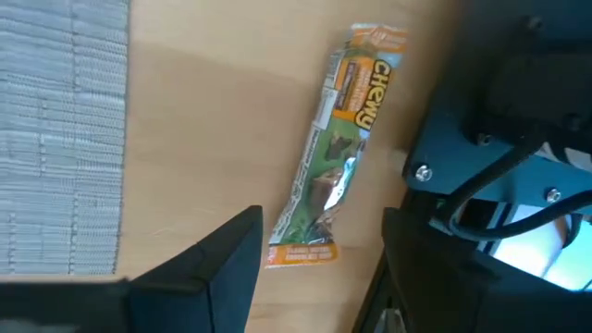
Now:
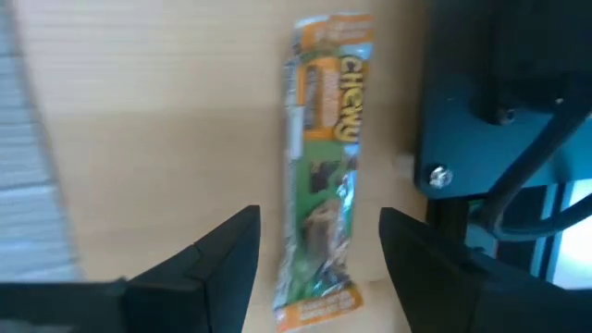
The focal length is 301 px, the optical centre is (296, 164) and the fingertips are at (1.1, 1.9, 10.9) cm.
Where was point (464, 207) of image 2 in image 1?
[433, 202]
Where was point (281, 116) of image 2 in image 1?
[317, 93]
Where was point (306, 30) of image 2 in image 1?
[358, 32]
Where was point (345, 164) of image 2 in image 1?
[356, 144]
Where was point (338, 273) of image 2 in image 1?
[325, 229]
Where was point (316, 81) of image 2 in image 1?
[353, 74]
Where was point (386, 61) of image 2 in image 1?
[407, 73]
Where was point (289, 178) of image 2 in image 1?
[311, 143]
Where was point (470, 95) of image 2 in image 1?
[462, 116]
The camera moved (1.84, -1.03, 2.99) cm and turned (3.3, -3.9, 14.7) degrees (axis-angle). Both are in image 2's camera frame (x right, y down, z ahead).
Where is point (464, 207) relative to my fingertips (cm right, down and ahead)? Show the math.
Same point in image 1: (433, 202)
Lens distortion: small
Corrected for the turn = (433, 202) rotated by (-3.3, 3.9, -14.7) degrees = (467, 181)
Shift in y = 181 − 207 = -26 px
Pixels from centre = 181 − 164 = 17 px
Depth = (focal length × move down − pixels from centre × move ahead) / shift = (301 × (-1.03) − 17 × 2.99) / (-26) = (-310.03 − 50.83) / (-26) = -360.86 / (-26) = 13.9 cm
Right of the camera = (x − centre x) × depth / focal length = (464 − 296) × 13.9 / 301 = 7.8 cm
Down from the camera = (y − centre y) × depth / focal length = (207 − 164) × 13.9 / 301 = 2.0 cm
Offset = (right, down, depth) − fingertips = (7.8, 2.0, 13.9) − (1.1, 1.9, 10.9) = (6.7, 0.1, 3.0) cm
Between the fingers? no
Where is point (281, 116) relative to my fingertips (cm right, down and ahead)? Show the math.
Same point in image 1: (317, 93)
Lens distortion: small
Corrected for the turn = (317, 93) rotated by (-3.3, 3.9, -14.7) degrees = (321, 105)
Shift in x = 321 − 281 = 40 px
Pixels from centre = 321 − 296 = 25 px
Depth = (focal length × move right − pixels from centre × move ahead) / shift = (301 × 1.84 − 25 × 2.99) / 40 = (553.84 − 74.75) / 40 = 479.09 / 40 = 12.0 cm
Right of the camera = (x − centre x) × depth / focal length = (281 − 296) × 12.0 / 301 = -0.6 cm
Down from the camera = (y − centre y) × depth / focal length = (116 − 164) × 12.0 / 301 = -1.9 cm
Offset = (right, down, depth) − fingertips = (-0.6, -1.9, 12.0) − (1.1, 1.9, 10.9) = (-1.7, -3.8, 1.1) cm
Between the fingers? no
